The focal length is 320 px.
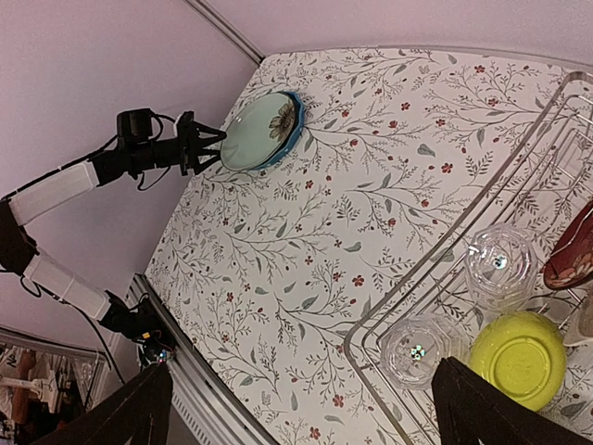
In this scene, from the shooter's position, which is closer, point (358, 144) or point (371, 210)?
point (371, 210)

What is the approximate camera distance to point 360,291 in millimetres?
417

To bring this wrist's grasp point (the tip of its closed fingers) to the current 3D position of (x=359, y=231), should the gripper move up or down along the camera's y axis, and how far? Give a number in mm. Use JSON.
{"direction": "up", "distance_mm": 38}

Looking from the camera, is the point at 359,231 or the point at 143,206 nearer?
the point at 359,231

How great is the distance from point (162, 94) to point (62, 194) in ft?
1.29

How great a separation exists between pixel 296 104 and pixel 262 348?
453 mm

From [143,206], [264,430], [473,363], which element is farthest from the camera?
[143,206]

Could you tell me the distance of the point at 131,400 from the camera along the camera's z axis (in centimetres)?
6.8

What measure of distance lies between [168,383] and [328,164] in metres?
0.48

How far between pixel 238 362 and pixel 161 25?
793 millimetres

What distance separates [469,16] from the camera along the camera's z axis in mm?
382

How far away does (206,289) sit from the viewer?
60.8cm

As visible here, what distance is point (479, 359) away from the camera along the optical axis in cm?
24.1

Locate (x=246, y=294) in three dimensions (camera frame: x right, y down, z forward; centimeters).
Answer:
(-9.1, 12.8, 54.0)

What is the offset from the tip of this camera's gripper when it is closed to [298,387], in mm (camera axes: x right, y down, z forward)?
(0, 188, 322)

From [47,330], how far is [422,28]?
115.2cm

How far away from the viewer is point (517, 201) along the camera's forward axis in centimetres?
32.7

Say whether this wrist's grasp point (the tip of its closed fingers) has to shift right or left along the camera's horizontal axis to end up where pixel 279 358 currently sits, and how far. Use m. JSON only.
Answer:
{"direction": "left", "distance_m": 0.030}

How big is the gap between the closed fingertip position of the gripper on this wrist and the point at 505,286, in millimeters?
208

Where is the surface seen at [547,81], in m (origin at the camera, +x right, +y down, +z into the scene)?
(0.370, -0.208, 0.335)

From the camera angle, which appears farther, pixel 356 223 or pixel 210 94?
pixel 210 94

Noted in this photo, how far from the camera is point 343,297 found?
430mm

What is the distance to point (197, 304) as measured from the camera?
0.61 metres

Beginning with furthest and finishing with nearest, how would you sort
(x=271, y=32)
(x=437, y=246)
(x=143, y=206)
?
1. (x=143, y=206)
2. (x=271, y=32)
3. (x=437, y=246)

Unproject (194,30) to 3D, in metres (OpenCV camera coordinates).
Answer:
(-0.279, -0.513, 0.712)

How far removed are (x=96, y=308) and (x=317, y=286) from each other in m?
0.43

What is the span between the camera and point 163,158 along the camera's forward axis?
582mm
